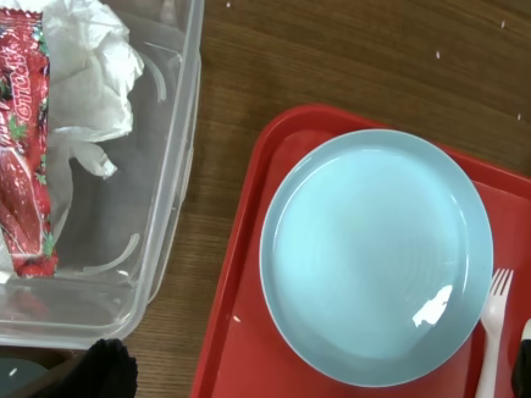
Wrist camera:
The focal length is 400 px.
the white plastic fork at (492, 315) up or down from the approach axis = down
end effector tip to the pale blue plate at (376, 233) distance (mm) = 214
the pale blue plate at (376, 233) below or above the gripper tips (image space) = above
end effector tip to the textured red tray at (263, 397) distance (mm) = 207
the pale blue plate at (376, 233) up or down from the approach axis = down
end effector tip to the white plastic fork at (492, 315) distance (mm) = 275
